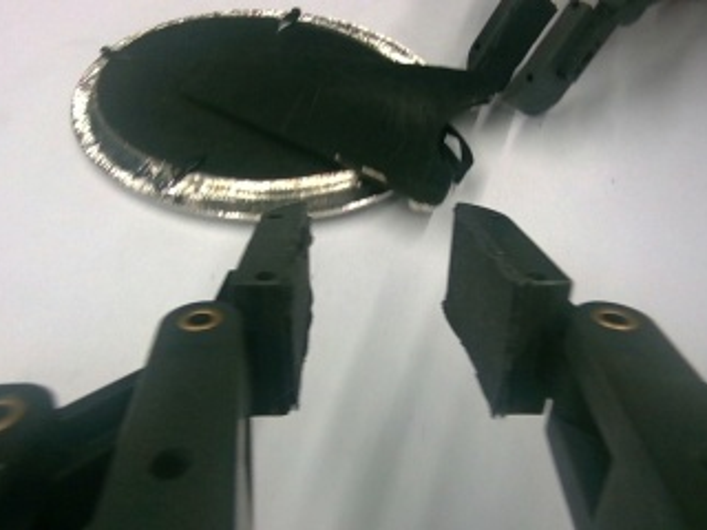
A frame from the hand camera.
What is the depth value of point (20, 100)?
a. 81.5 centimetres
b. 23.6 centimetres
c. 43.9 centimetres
b.
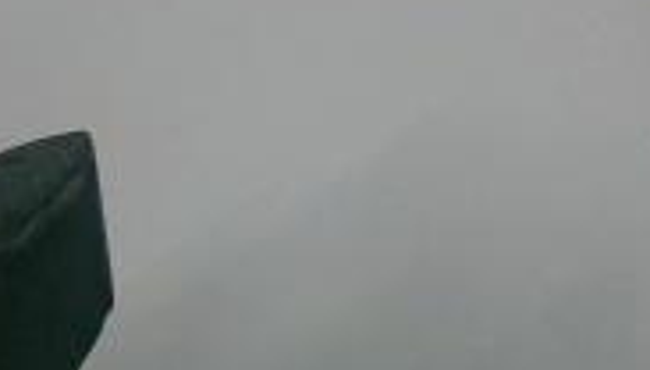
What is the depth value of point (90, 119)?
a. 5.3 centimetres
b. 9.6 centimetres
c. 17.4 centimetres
c.
